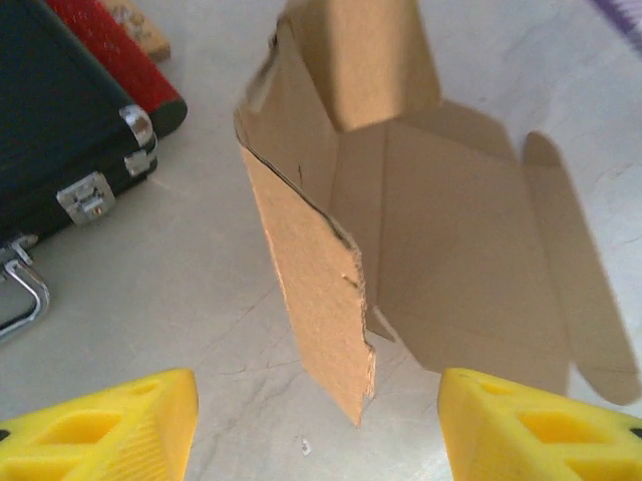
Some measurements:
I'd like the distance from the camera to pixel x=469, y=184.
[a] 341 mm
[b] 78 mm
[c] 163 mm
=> [a]
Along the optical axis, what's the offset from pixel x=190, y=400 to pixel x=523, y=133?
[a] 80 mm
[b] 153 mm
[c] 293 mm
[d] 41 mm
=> [c]
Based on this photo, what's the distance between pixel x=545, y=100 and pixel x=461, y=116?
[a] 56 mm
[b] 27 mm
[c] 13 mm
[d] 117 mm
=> [d]
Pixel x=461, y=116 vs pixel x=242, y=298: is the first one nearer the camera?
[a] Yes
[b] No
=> [b]
